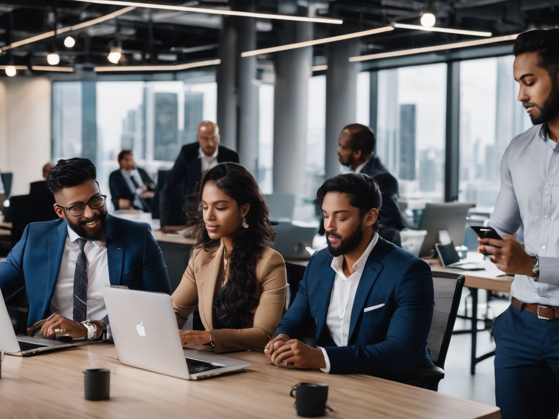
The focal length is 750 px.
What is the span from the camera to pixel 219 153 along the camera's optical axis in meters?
6.73

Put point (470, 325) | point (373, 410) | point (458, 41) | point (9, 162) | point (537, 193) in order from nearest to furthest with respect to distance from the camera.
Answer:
point (373, 410) < point (537, 193) < point (470, 325) < point (458, 41) < point (9, 162)

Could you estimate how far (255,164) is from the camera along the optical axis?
1041cm

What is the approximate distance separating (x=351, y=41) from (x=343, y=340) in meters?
8.20

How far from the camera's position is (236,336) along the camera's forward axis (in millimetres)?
2757

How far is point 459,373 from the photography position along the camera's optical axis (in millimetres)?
5472

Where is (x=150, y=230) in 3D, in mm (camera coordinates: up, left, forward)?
(-93, 573, 3345)

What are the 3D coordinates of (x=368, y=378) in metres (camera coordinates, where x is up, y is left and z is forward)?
(-0.53, -0.28, 2.36)

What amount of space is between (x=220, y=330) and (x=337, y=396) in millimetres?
707

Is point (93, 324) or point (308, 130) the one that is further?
point (308, 130)

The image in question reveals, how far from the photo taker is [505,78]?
9.84 m

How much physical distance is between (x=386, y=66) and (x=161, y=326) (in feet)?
30.6

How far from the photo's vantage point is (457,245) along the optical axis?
18.0 feet

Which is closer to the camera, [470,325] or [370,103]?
[470,325]

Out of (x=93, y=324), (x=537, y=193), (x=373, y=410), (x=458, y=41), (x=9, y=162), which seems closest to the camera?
(x=373, y=410)

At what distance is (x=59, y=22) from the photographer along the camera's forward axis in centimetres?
1139

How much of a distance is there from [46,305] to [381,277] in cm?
146

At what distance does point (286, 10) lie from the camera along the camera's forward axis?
349 inches

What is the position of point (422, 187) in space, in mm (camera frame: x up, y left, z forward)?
(311, -2068, 10799)

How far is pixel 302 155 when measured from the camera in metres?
10.4

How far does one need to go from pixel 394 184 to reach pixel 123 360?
323 cm

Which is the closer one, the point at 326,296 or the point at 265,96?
the point at 326,296

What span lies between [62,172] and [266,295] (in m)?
0.97
